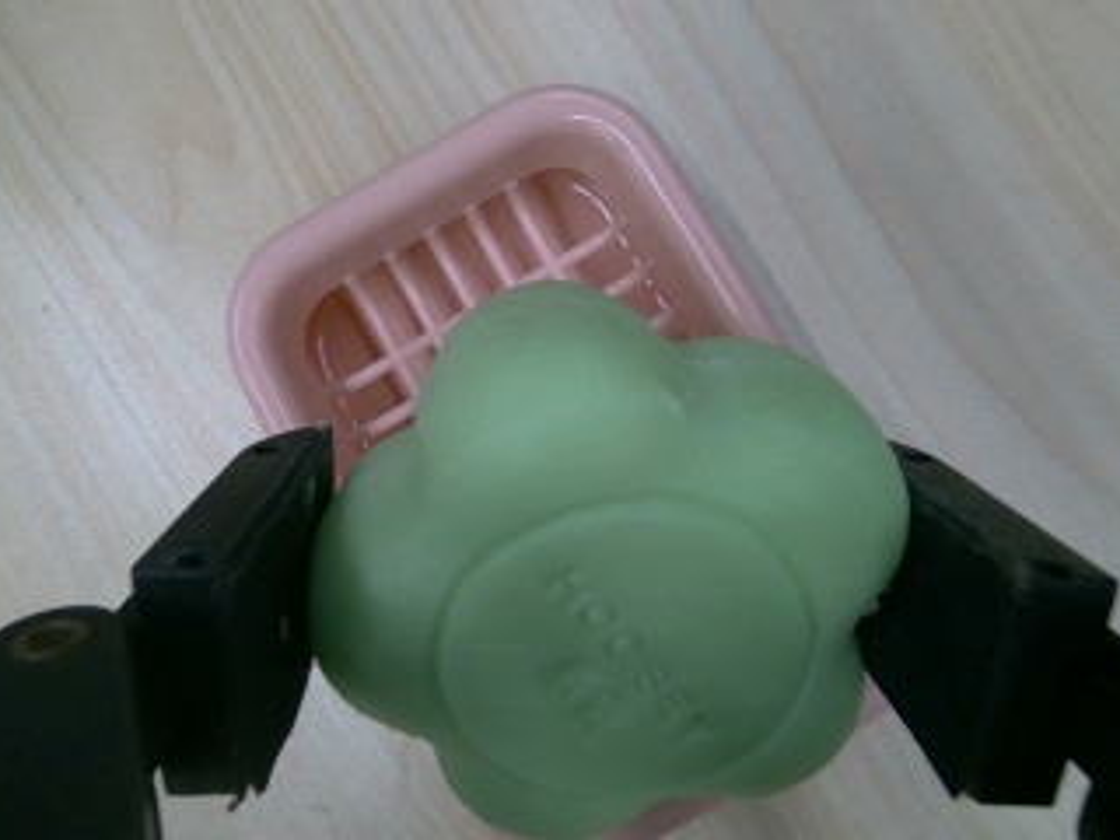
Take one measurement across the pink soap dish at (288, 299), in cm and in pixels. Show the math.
True size ~ 8.5 cm
Edge pixels: (231, 345), (693, 205)
Size in pixels = sqrt((693 - 231)**2 + (345 - 205)**2) = 483 px
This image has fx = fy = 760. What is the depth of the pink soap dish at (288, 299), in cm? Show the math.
Depth = focal length * true size / size in pixels = 760 * 8.5 / 483 = 13.4 cm
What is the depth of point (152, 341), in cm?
17.0
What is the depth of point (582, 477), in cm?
6.7
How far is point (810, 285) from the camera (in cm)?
16.1
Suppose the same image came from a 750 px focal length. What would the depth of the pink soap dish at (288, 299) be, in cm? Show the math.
Depth = focal length * true size / size in pixels = 750 * 8.5 / 483 = 13.2 cm
